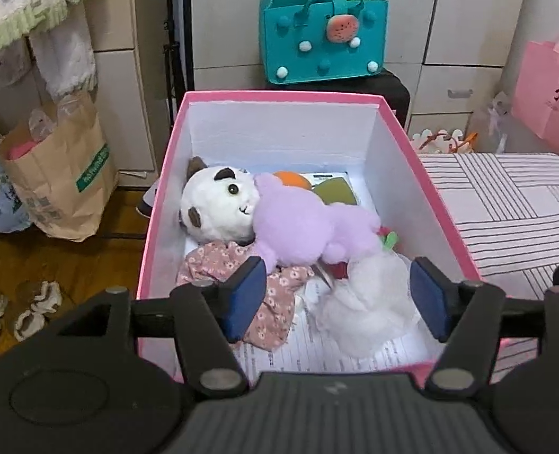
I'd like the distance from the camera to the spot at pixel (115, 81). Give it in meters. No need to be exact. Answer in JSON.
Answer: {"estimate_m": 1.10}
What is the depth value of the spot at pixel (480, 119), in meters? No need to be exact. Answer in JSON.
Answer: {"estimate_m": 1.24}
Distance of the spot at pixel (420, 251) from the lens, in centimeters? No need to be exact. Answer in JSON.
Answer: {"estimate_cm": 31}
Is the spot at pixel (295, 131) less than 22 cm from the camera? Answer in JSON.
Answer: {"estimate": false}
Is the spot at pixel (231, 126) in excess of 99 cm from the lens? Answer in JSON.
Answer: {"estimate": false}
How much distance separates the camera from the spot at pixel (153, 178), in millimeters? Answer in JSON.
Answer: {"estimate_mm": 1376}
